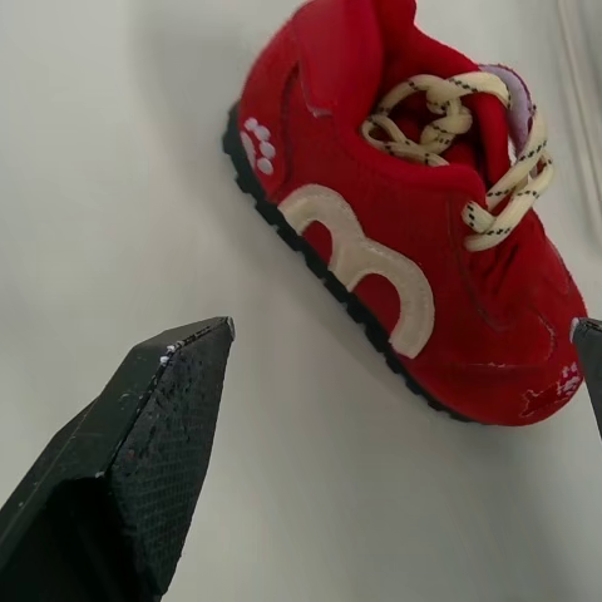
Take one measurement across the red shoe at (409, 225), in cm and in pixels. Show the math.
Real size: about 8.6 cm
Opposite edges: (331, 291), (539, 117)
Size in the image = sqrt((539 - 331)^2 + (291 - 117)^2) = 271 px
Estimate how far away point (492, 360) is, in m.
0.163
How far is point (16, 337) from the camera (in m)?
0.119
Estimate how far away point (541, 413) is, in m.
0.181
